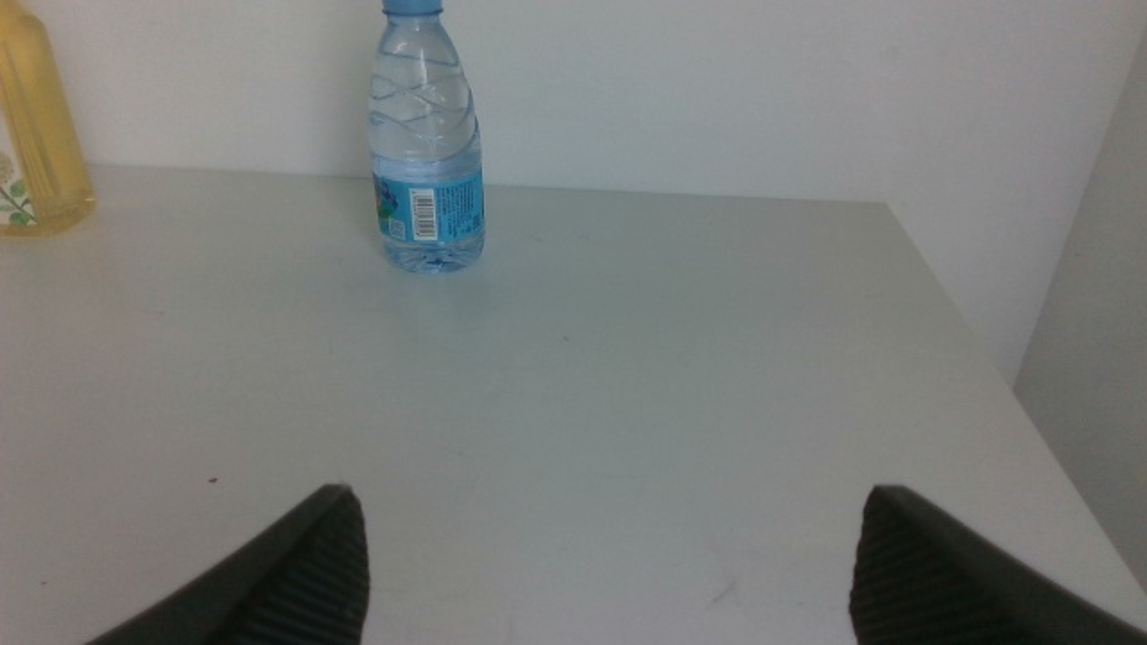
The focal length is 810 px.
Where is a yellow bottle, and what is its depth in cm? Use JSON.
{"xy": [36, 133], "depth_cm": 53.6}
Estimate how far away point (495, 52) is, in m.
0.587
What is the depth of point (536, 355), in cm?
44.1
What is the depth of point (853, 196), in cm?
64.0
